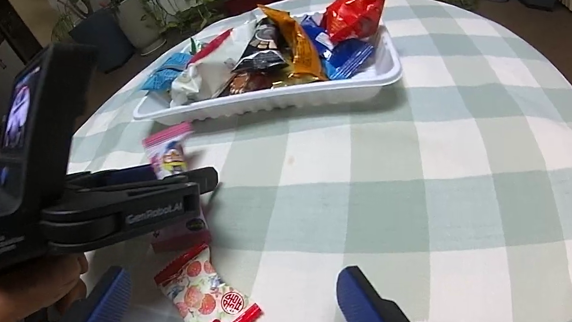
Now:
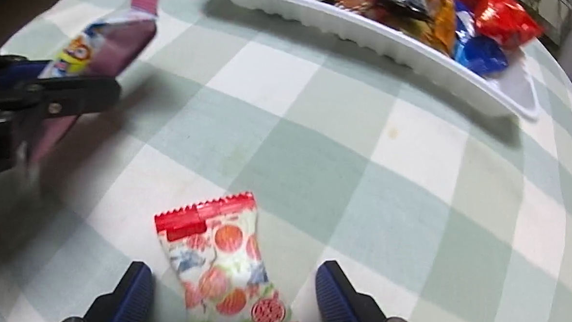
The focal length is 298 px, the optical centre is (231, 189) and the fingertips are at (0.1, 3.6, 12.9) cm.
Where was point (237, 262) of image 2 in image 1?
[201, 279]
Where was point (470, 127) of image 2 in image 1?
[351, 118]
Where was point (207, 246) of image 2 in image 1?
[184, 278]
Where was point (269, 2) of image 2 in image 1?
[185, 115]
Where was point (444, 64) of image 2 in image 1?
[309, 90]
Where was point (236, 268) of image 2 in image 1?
[202, 283]
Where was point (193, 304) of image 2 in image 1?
[185, 314]
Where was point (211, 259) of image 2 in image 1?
[187, 284]
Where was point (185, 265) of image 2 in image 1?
[174, 294]
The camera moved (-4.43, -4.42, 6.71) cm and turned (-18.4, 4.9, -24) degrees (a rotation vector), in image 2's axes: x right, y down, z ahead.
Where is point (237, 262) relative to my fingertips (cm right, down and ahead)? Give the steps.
Same point in image 1: (201, 279)
Lens distortion: small
With the camera's turn undone = (201, 279) rotated by (18.4, -4.9, 24) degrees = (163, 159)
Shift in y = 159 − 262 = -103 px
Pixels from centre = 159 − 189 = -30 px
Depth = (focal length × move down − pixels from centre × move ahead) ÷ shift = (298 × (-4.42) − (-30) × 6.71) ÷ (-103) = (-1317.16 − (-201.3)) ÷ (-103) = -1115.86 ÷ (-103) = 10.8 cm
Right of the camera = (x − centre x) × depth ÷ focal length = (237 − 231) × 10.8 ÷ 298 = 0.2 cm
Down from the camera = (y − centre y) × depth ÷ focal length = (262 − 189) × 10.8 ÷ 298 = 2.6 cm
From the fingertips = (right, down, depth) − fingertips = (0.2, 2.6, 10.8) − (0.1, 3.6, 12.9) = (0.1, -1.0, -2.1) cm
Is that point where the fingertips would close? maybe
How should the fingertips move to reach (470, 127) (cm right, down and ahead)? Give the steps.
Same point in image 1: (351, 118)
Lens distortion: too large to triangulate
Depth by eye ≈ 14.6 cm
Right of the camera ≈ 15.8 cm
Down from the camera ≈ -4.1 cm
From the fingertips = (right, down, depth) − fingertips = (15.8, -4.1, 14.6) − (0.1, 3.6, 12.9) = (15.7, -7.7, 1.7) cm
Is that point where the fingertips would close? no
